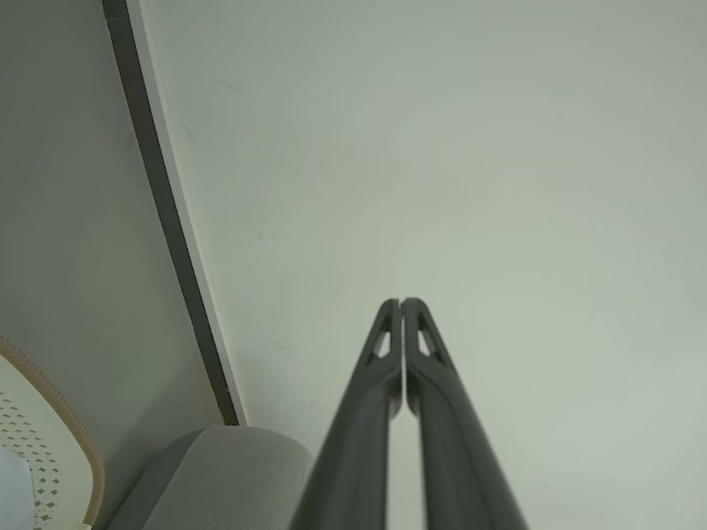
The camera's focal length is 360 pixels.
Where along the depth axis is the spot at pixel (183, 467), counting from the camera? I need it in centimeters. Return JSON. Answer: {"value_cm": 66}
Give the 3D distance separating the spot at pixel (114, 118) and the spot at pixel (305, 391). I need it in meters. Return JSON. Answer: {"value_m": 0.71}
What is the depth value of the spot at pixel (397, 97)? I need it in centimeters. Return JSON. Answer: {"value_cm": 62}
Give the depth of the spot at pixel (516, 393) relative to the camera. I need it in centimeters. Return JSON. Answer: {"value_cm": 86}
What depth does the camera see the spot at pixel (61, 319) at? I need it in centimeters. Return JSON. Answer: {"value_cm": 56}
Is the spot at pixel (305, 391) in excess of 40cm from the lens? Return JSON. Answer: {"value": true}
